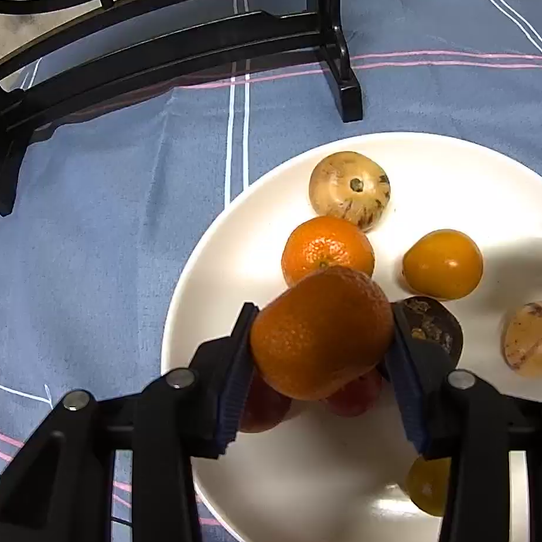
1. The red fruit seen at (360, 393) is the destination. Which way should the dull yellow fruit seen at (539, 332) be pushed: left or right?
Left.
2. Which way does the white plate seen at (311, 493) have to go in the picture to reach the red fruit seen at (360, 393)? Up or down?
Up.
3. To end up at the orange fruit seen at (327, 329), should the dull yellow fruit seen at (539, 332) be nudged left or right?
Left.
